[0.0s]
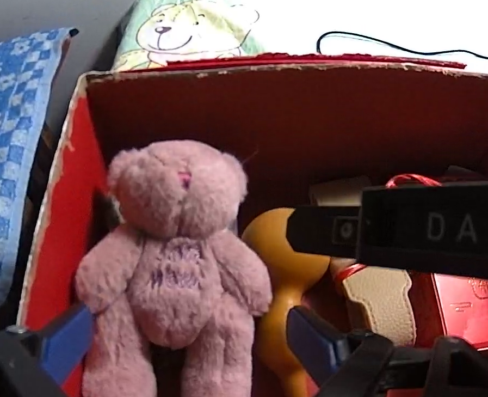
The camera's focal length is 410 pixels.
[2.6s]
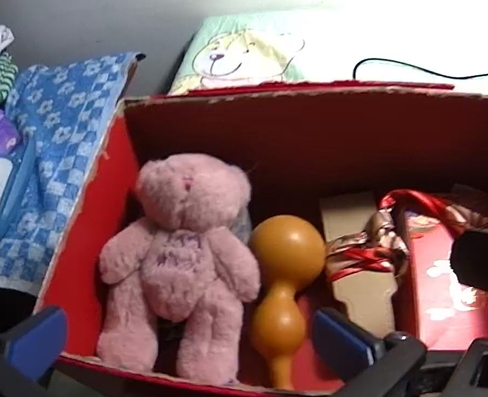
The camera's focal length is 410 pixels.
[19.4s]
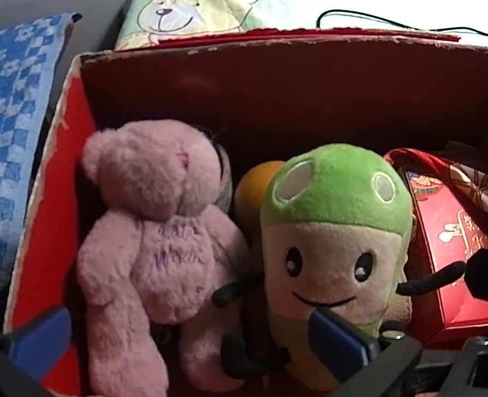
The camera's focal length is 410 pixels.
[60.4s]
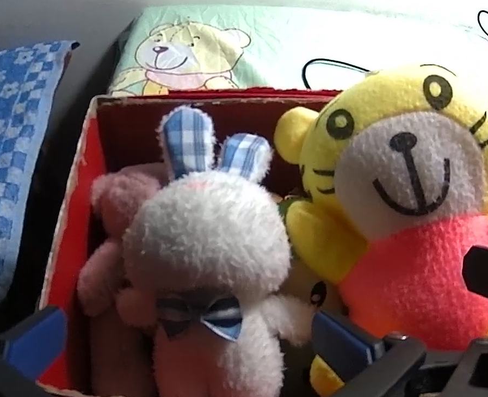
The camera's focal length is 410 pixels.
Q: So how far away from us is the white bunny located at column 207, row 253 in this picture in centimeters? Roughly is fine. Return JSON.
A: {"estimate_cm": 16}
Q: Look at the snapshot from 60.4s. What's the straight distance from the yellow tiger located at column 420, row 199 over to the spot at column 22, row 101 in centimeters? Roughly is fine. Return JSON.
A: {"estimate_cm": 48}
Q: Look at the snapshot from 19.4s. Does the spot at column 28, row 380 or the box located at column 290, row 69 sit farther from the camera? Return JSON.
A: {"estimate": "box located at column 290, row 69"}
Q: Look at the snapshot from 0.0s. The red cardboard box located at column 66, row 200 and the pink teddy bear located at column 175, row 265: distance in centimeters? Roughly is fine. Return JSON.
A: {"estimate_cm": 6}
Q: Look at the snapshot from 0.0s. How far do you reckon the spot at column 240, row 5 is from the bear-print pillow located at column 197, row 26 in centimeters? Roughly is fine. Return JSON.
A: {"estimate_cm": 7}
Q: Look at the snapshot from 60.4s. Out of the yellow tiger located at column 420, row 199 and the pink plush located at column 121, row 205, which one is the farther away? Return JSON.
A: {"estimate": "pink plush"}
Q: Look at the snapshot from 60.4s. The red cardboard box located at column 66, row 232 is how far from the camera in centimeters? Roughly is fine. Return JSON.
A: {"estimate_cm": 19}
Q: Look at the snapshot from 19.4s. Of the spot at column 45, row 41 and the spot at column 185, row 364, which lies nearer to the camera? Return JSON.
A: {"estimate": "spot at column 185, row 364"}
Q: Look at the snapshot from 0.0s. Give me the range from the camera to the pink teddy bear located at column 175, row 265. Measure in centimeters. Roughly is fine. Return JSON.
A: {"estimate_cm": 19}
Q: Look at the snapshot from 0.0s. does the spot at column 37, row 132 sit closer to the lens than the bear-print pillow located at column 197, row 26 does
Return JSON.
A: {"estimate": true}
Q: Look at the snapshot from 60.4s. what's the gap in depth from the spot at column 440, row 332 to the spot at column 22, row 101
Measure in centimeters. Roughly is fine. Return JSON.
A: {"estimate_cm": 30}
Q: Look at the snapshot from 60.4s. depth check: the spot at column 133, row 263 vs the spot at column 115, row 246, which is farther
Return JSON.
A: {"estimate": "spot at column 115, row 246"}
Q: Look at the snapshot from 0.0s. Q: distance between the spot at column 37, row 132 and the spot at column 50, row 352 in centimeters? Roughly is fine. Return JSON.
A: {"estimate_cm": 36}
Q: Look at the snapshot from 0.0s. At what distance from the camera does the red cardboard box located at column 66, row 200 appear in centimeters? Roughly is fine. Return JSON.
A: {"estimate_cm": 18}
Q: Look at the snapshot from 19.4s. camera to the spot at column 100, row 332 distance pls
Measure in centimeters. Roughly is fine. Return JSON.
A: {"estimate_cm": 18}
